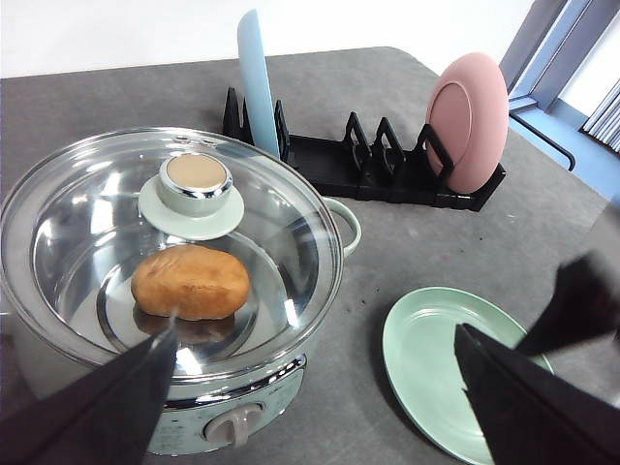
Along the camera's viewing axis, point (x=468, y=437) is 428mm out.
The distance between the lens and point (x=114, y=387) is 92mm.
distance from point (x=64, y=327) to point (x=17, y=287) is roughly 40mm
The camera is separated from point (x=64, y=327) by 263mm.
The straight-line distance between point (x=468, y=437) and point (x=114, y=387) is 418mm.
